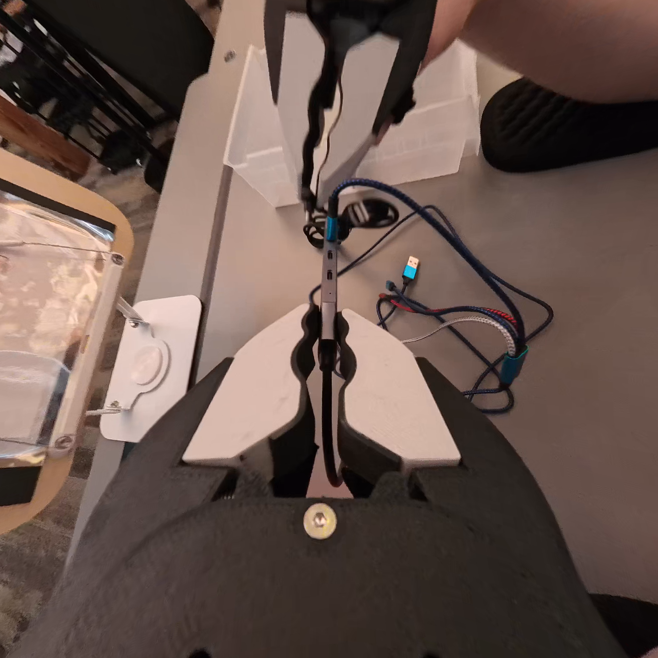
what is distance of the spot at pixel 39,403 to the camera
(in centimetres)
In camera coordinates, the spot at pixel 39,403 has a depth of 25.6 cm.
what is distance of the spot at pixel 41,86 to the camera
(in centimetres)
In camera coordinates, the spot at pixel 41,86 has a depth of 187.3 cm.
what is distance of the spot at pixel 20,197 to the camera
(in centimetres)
In camera coordinates, the spot at pixel 20,197 has a depth of 26.8 cm.
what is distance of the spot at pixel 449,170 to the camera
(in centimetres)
In camera coordinates, the spot at pixel 449,170 has a depth of 34.0 cm.
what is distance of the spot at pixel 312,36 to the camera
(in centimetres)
In camera coordinates, the spot at pixel 312,36 has a depth of 15.2 cm.
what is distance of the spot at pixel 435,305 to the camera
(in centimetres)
In camera coordinates, the spot at pixel 435,305 has a depth of 30.9 cm.
